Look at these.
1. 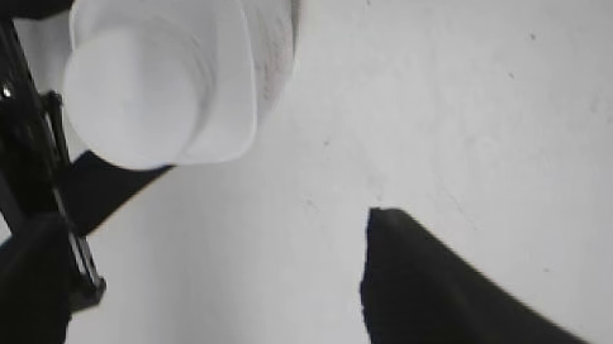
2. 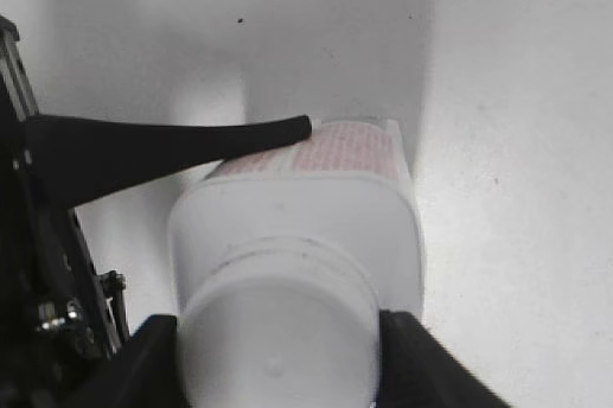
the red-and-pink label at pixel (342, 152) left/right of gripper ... right
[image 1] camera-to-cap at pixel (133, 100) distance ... 15.8cm
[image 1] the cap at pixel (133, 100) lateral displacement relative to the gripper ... left: 2.0cm
